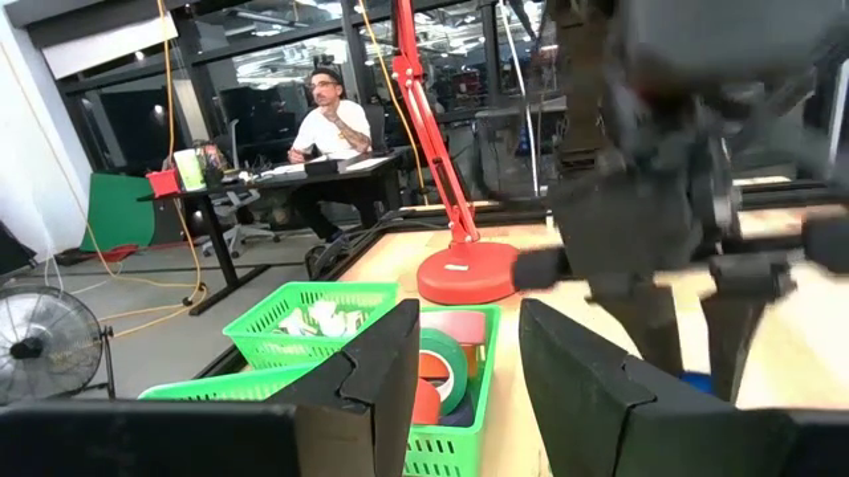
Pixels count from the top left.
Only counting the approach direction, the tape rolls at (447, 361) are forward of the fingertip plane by 170 mm.
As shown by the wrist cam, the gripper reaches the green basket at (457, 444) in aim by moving down.
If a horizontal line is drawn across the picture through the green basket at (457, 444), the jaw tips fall above it.
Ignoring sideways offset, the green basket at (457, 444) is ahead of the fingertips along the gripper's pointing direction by 109 mm.
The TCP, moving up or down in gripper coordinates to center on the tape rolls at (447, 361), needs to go 134 mm down.
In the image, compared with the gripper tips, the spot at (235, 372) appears lower.
